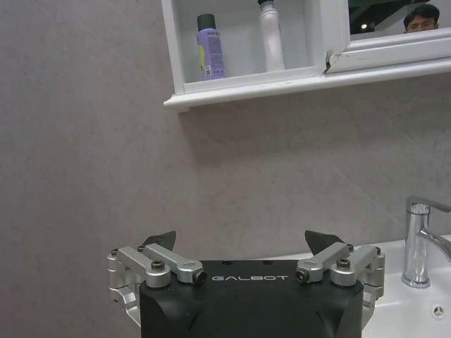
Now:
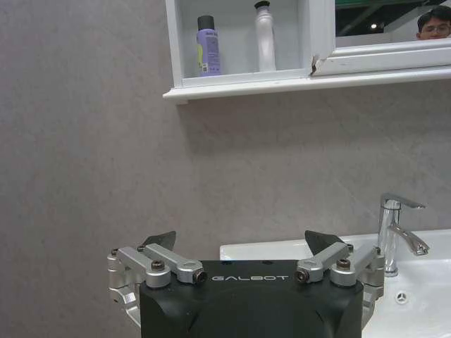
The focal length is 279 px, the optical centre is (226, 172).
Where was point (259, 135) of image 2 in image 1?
[269, 141]
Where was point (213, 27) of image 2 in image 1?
[214, 26]
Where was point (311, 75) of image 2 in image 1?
[325, 73]
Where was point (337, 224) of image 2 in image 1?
[357, 232]
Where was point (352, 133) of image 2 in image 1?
[369, 133]
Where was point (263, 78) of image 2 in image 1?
[272, 79]
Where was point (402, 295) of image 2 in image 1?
[439, 309]
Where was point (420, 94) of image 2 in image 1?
[440, 87]
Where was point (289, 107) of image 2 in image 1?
[300, 109]
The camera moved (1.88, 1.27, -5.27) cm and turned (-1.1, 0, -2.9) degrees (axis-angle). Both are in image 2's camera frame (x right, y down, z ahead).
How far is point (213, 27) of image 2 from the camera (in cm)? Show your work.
Match in image 1: (214, 26)
Lens distortion: small
With the camera's turn undone = (214, 26) rotated by (1.1, 0, 2.9) degrees = (221, 19)
Shift in x = 221 - 213 = 8 px, too small to triangulate
Depth by eye ≈ 57.0 cm
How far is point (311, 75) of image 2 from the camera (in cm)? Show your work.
Match in image 1: (325, 73)
Lens distortion: small
With the camera's turn undone = (325, 73) rotated by (1.1, 0, 2.9) degrees = (331, 72)
Shift in x = 331 - 311 = 20 px
Pixels from centre = 331 - 226 = 105 px
Depth = (focal length · move right - pixels from centre · move ahead) / shift = (279 · 1.88 - 105 · (-5.27)) / 20 = (524.52 - (-553.35)) / 20 = 1077.87 / 20 = 53.9 cm
